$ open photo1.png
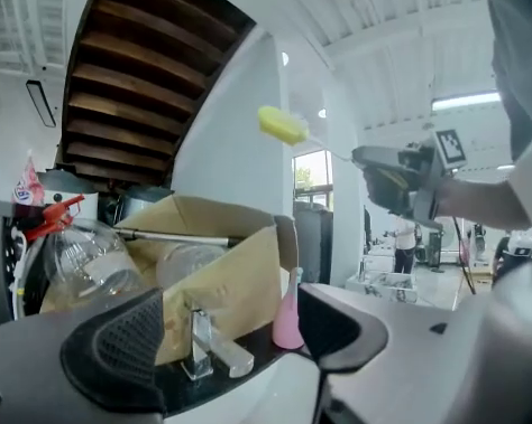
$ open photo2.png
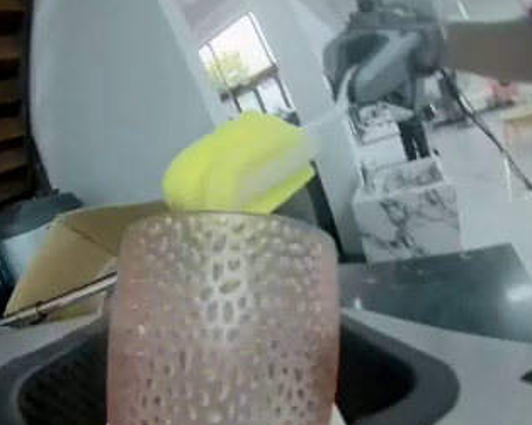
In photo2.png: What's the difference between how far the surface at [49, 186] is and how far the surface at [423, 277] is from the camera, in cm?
116.4cm.
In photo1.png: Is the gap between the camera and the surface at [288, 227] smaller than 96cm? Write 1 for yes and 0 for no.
1
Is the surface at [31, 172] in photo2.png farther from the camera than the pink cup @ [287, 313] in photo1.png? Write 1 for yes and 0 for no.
1
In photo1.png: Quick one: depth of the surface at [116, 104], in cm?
97.6cm.
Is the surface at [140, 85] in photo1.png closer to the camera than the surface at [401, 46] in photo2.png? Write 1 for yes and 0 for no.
0
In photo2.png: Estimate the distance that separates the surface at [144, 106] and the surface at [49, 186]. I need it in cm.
157.6cm.
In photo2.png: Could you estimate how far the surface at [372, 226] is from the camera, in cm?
121.8cm.
